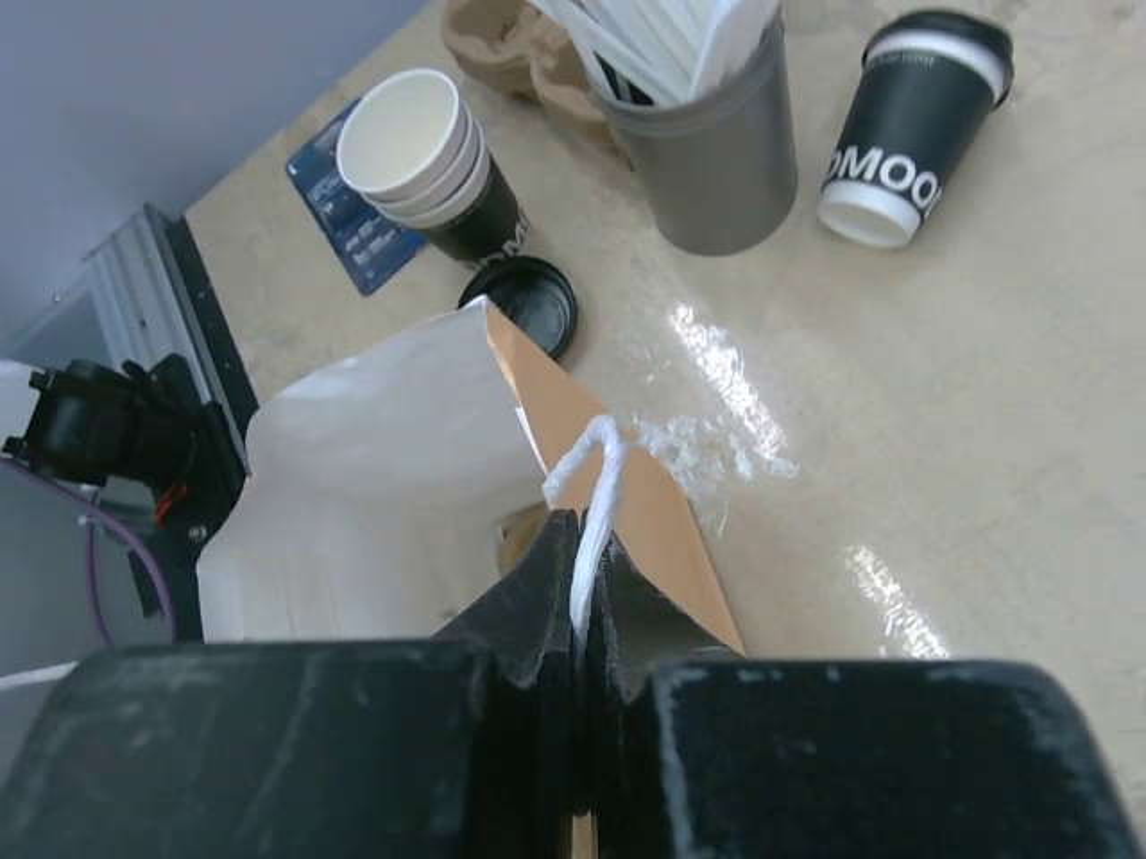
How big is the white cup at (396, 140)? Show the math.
True size ≈ 9.2 cm
Edges: (350, 187), (454, 84)
Size in the image = sqrt((454 - 350)^2 + (187 - 84)^2) = 146 px
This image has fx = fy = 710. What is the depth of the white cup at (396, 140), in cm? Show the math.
Depth = focal length * true size / size in the image = 710 * 9.2 / 146 = 44.7 cm
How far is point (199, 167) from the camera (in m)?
0.72
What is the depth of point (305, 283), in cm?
63.6
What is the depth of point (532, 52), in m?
0.52
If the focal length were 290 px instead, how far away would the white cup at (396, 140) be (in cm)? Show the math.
Depth = focal length * true size / size in the image = 290 * 9.2 / 146 = 18.3 cm
